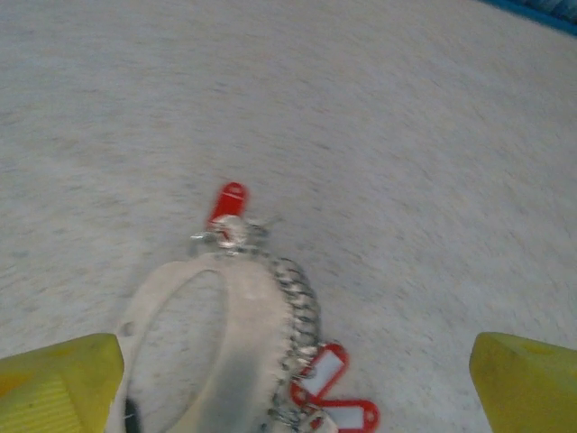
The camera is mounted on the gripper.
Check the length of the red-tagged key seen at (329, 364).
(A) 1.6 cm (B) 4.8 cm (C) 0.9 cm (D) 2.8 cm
B
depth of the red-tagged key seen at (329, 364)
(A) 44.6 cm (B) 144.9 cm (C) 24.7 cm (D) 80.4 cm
C
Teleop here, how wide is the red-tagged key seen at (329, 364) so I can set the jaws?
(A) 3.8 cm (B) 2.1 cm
B
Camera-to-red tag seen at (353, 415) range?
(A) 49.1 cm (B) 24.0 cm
B
